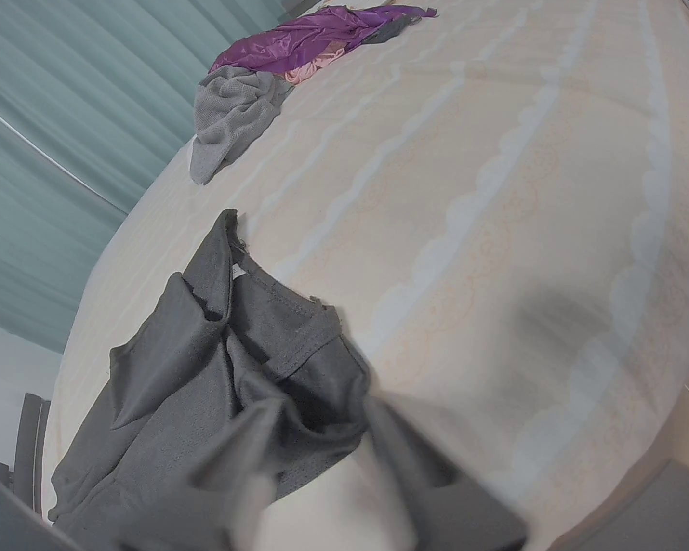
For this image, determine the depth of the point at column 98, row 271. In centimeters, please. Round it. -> It's about 72 cm away.
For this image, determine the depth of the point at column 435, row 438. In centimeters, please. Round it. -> It's about 8 cm away.
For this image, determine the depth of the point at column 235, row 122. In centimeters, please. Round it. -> It's about 29 cm away.
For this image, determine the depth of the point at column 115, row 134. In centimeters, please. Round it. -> It's about 94 cm away.
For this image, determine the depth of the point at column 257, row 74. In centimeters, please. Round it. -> It's about 35 cm away.
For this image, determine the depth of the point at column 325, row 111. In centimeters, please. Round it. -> It's about 25 cm away.
